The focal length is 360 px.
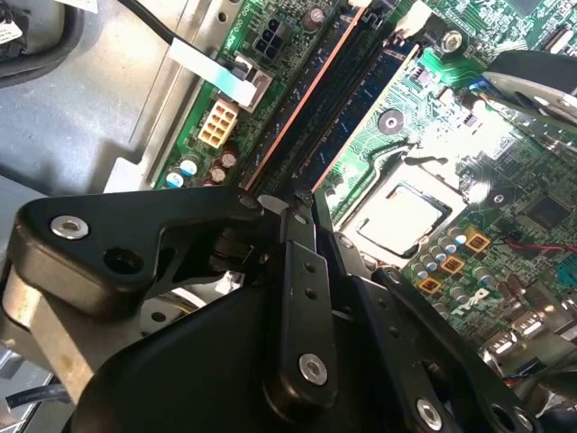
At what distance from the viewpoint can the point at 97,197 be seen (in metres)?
0.082

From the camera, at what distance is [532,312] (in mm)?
226

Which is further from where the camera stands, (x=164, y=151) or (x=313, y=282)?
(x=164, y=151)

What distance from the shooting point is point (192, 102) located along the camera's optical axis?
16.7cm

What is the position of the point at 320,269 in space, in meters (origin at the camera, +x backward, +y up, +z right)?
(-0.097, -0.014, 0.009)

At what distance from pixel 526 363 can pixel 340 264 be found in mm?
172

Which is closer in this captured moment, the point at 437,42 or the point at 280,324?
the point at 280,324

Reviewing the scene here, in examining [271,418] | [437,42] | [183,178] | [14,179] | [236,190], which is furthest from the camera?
[14,179]

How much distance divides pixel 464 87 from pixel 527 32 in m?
0.030

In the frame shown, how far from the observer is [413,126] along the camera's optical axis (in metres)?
0.165

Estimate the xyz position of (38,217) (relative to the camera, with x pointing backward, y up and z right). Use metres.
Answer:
(-0.068, 0.000, -0.048)

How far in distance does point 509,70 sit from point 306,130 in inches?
3.11

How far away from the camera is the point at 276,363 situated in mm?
62

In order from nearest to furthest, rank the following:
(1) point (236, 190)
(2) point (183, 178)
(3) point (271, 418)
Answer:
(3) point (271, 418) → (1) point (236, 190) → (2) point (183, 178)

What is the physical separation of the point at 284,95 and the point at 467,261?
0.471ft

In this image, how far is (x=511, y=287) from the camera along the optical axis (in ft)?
0.723

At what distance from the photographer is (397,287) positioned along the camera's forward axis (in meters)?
0.113

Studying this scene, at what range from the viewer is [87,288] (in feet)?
0.209

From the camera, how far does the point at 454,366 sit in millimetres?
89

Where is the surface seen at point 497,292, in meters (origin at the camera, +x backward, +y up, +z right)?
(-0.223, -0.048, 0.132)

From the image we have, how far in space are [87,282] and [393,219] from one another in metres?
0.154

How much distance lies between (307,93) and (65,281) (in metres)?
0.096

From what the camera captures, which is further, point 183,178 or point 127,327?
point 183,178
